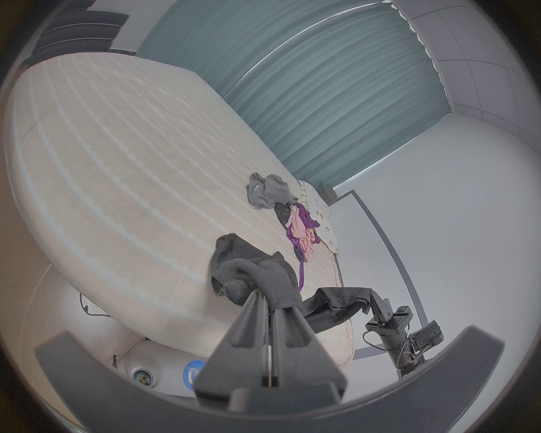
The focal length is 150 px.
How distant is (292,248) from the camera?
659mm

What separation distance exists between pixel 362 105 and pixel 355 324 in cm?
197.8

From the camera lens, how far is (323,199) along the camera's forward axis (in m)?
1.695

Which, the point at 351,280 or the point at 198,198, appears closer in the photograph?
the point at 198,198

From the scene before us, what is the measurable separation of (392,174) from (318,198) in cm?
87.8

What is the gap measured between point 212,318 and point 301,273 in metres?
0.436

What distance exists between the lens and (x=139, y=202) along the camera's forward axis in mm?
236

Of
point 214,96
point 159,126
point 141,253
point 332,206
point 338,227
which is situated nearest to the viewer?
point 141,253

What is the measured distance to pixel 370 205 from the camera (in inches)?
47.88

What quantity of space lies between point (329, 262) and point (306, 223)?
49.1 cm

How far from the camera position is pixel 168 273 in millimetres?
226

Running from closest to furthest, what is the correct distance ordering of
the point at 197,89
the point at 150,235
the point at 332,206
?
the point at 150,235
the point at 197,89
the point at 332,206

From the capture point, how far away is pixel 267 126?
1466 millimetres

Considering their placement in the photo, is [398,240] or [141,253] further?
[398,240]

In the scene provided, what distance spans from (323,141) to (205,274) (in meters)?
1.731

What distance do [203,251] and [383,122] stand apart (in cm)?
208.3

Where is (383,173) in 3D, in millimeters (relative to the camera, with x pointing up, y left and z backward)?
(473, -1261, -1328)

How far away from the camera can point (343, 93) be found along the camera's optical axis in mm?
1145

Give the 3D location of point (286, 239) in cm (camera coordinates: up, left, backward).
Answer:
(-10.6, -7.4, -66.0)

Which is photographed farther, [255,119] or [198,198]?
[255,119]

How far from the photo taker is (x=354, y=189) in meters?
1.541

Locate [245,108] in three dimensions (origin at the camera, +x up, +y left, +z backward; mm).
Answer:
(1171, 270, -1364)

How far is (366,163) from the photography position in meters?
1.579
